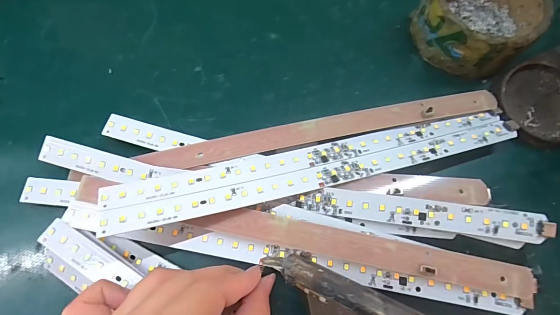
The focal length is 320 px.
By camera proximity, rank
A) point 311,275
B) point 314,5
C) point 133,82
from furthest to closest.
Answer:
point 314,5, point 133,82, point 311,275

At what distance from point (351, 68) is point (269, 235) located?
157 millimetres

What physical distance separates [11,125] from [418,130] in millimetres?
305

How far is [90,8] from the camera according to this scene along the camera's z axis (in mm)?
282

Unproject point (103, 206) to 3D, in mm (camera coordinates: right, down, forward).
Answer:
(-102, 28, 188)

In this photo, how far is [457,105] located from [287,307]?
0.19m

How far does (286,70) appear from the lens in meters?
0.27

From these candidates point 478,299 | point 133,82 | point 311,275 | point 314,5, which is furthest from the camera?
point 314,5

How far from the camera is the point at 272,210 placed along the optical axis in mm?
208

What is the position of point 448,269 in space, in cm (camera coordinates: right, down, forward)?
(9.8, 6.5, 18.8)

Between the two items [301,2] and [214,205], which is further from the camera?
[301,2]

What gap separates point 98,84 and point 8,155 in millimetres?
80

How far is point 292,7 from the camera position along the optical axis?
0.29 metres

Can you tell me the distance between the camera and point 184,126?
0.25 meters

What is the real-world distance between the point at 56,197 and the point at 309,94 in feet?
0.64

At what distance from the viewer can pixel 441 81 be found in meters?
0.27

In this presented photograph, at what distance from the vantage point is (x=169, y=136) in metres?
0.23

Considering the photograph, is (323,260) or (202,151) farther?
(202,151)

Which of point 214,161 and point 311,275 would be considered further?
point 214,161

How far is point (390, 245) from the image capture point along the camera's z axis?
0.19 m

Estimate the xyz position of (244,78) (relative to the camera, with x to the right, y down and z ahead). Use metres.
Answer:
(-0.029, -0.064, 0.265)

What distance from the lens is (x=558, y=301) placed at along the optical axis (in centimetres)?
21.0

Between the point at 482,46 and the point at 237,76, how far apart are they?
186 millimetres
